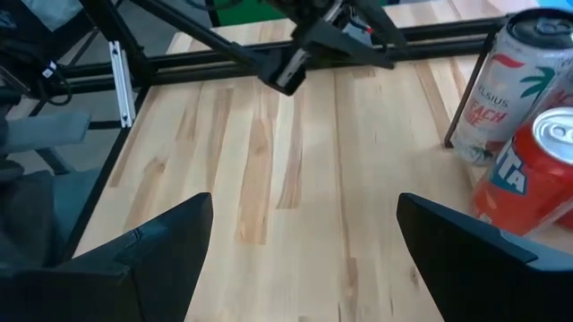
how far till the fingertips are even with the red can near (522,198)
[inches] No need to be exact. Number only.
4
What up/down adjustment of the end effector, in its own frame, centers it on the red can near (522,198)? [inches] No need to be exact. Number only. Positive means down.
2
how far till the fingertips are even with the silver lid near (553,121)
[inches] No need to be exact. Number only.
4
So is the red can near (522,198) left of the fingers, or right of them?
right
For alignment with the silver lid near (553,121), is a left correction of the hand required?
No
